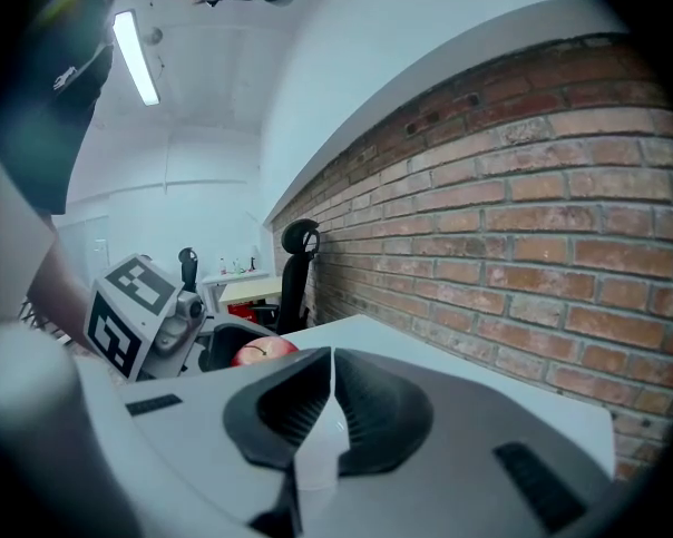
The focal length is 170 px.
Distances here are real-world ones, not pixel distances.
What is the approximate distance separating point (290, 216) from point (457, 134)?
134.8 centimetres

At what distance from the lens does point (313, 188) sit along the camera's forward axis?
3.151 ft

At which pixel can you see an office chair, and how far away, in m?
[300, 264], 0.719 m

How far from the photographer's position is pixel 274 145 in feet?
3.949

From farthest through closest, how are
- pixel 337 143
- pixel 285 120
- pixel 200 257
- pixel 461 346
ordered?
pixel 200 257 → pixel 285 120 → pixel 337 143 → pixel 461 346

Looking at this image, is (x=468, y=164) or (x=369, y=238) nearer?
(x=468, y=164)

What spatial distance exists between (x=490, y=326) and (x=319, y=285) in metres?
0.867

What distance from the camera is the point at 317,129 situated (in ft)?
1.843

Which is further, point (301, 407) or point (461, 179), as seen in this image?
point (461, 179)

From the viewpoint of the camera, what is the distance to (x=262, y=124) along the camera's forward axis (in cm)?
190.4

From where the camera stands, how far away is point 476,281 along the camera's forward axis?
307 mm

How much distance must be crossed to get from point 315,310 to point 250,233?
1.658 metres

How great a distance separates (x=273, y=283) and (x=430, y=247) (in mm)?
1323

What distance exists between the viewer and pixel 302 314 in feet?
3.132

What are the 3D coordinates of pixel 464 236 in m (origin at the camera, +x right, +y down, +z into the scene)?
(0.288, -0.073, 0.323)

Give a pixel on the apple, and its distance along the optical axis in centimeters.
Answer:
(266,351), 15.1 centimeters

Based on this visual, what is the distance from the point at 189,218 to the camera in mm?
1696

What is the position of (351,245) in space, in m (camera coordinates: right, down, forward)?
(0.063, -0.099, 0.703)

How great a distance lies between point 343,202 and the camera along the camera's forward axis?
2.357 ft
